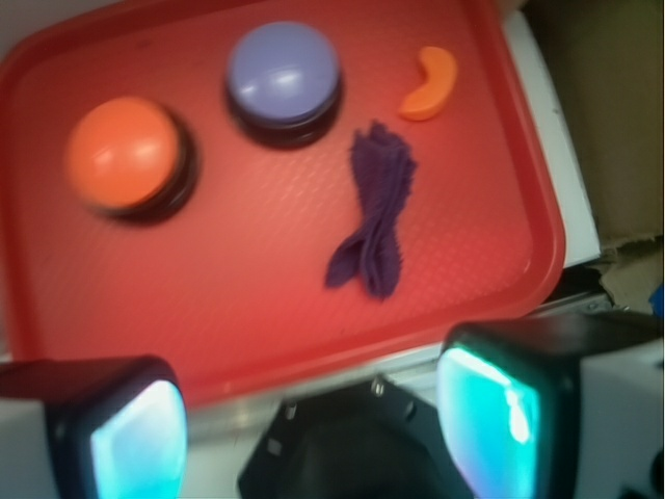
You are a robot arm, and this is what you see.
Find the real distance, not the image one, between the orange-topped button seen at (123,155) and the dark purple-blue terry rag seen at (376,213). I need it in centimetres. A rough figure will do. 17
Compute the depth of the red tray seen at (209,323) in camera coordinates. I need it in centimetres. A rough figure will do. 25
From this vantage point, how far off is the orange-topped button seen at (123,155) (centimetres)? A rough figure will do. 21
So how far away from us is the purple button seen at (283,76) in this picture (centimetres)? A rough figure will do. 22
